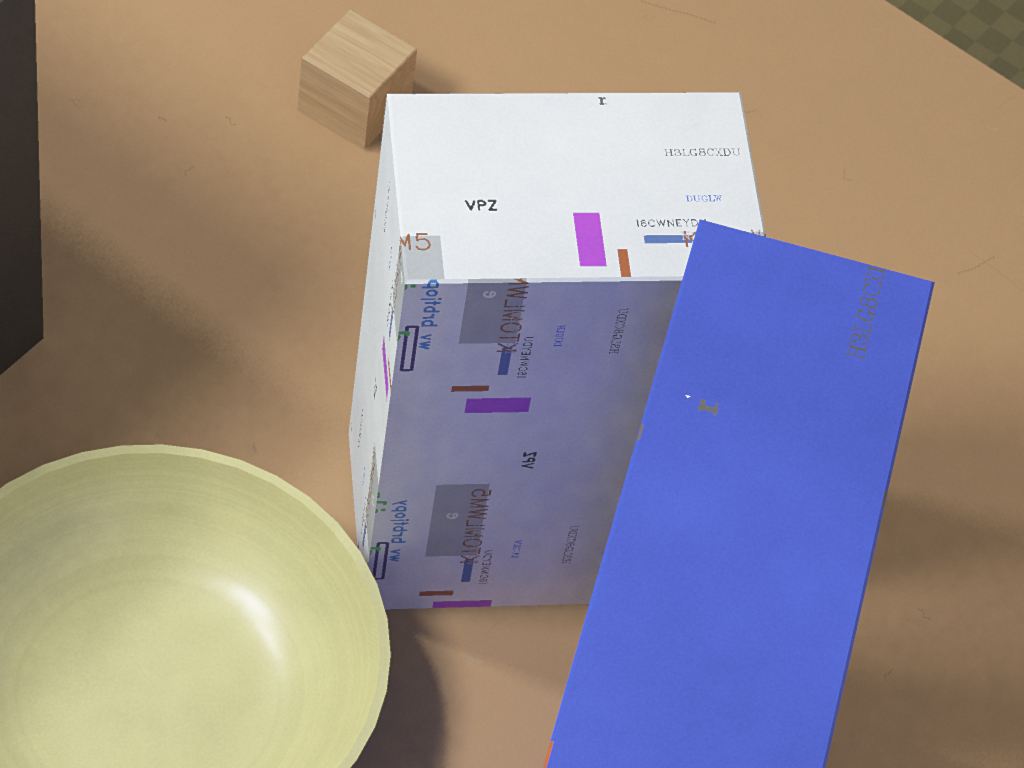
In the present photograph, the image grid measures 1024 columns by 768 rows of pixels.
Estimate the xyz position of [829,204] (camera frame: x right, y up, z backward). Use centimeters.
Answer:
(10.7, 6.1, -107.3)

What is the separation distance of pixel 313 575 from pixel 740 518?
23.6 centimetres

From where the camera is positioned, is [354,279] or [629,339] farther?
[354,279]

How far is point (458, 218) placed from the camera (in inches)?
33.07

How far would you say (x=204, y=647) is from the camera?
94.4cm

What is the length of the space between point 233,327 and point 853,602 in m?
0.340

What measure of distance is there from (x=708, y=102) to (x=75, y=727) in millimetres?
259

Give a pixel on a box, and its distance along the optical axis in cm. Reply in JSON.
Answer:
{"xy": [523, 327], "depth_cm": 84.8}

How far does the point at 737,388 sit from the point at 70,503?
266 mm

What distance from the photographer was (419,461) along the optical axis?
89.7cm

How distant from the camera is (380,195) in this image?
2.906 feet

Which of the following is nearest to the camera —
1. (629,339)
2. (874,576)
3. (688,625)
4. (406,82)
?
(688,625)

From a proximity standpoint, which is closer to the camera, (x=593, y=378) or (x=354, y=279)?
(x=593, y=378)

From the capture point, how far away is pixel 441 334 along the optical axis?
0.847 m

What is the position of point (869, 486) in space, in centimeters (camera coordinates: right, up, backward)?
(8.4, -2.4, -74.9)

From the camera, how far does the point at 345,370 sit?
1.013 meters

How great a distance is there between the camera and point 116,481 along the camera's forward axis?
0.951m

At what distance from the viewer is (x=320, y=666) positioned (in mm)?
936
